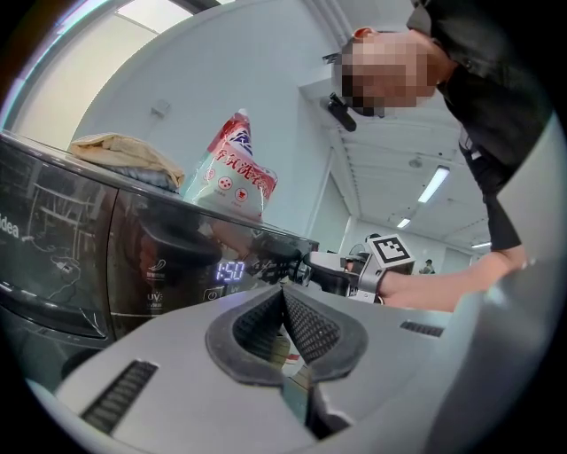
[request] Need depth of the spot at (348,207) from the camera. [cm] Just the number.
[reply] 449.0
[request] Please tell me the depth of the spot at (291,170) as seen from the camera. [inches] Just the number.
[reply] 53.8
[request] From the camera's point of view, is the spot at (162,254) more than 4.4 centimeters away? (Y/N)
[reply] Y
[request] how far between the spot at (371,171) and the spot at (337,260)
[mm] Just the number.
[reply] 3162
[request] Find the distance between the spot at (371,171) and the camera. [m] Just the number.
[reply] 2.468
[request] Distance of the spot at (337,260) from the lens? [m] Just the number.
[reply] 0.210
